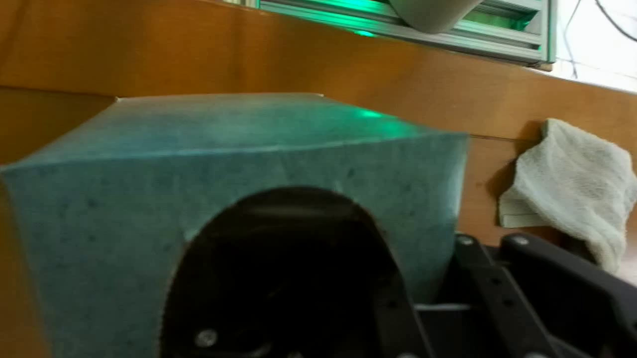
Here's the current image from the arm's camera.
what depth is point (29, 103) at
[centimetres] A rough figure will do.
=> 24 centimetres
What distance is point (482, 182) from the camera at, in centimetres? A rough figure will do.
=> 40 centimetres
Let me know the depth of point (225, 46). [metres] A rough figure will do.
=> 0.29 metres
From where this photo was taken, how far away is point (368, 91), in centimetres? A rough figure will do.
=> 34 centimetres
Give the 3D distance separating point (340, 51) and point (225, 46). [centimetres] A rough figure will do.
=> 10 centimetres
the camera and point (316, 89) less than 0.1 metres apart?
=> no
